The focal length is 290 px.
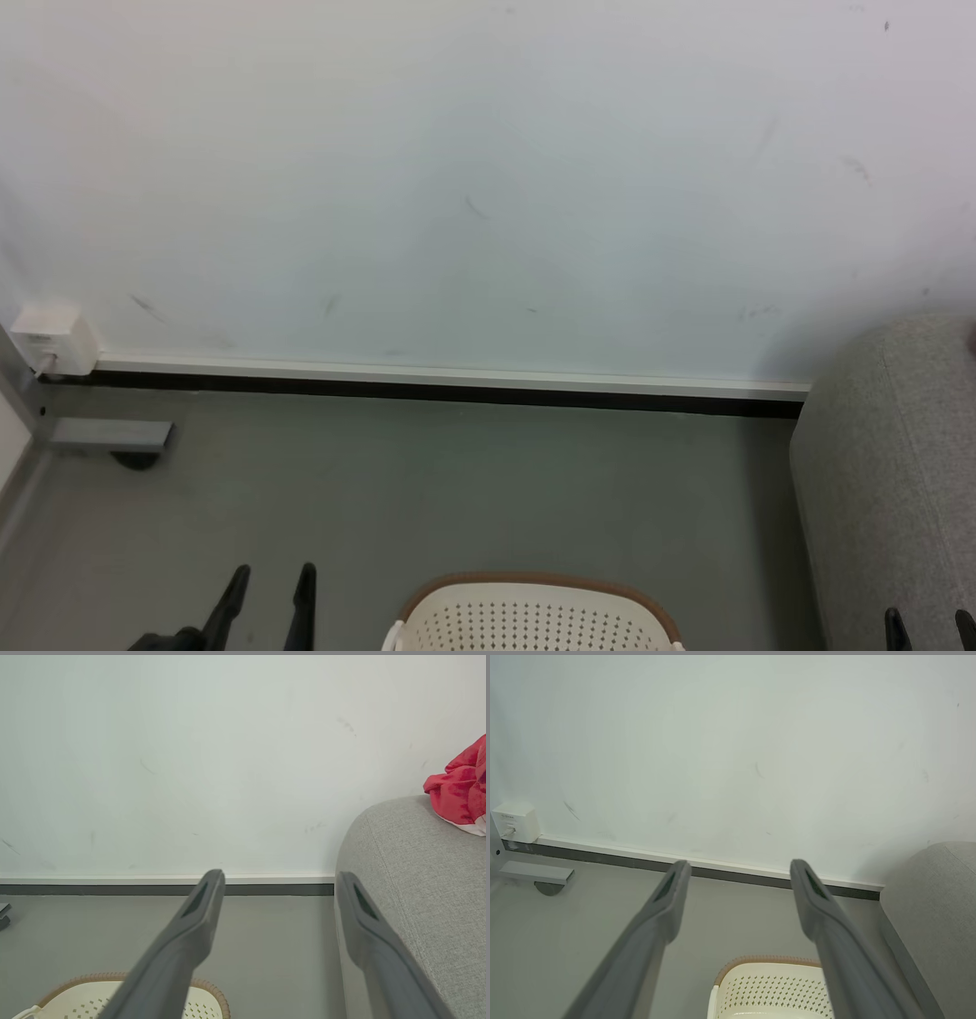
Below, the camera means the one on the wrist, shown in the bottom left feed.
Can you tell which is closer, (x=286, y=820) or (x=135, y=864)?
(x=286, y=820)

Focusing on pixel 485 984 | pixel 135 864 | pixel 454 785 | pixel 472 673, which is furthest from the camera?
pixel 135 864

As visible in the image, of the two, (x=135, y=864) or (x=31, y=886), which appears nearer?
(x=135, y=864)

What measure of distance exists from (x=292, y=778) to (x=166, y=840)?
35.2cm

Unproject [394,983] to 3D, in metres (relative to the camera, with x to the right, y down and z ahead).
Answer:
(0.034, 0.034, 0.059)

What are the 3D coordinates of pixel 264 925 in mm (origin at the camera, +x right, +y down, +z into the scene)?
(51, 216, 689)

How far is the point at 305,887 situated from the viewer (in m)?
0.74

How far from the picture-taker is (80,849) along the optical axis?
0.82 metres

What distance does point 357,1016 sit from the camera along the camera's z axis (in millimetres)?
291

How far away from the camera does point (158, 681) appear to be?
22.47 inches

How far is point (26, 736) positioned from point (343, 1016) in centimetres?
85.5

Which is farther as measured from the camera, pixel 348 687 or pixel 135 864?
pixel 135 864

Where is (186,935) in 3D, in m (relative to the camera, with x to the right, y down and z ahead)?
(-0.016, 0.027, 0.080)

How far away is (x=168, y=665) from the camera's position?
0.55 m

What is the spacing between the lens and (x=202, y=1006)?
42.4cm

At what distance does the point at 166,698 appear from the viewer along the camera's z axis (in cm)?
58.3

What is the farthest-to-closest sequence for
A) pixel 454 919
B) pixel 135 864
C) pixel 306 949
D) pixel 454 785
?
pixel 135 864, pixel 306 949, pixel 454 785, pixel 454 919

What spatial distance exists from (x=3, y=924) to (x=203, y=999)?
0.69 metres

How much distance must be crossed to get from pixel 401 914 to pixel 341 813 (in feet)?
1.28

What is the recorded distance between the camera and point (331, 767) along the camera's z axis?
1.906 ft

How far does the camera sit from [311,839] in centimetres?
67.1

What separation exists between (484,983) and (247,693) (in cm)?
54.8

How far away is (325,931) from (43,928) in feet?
2.40
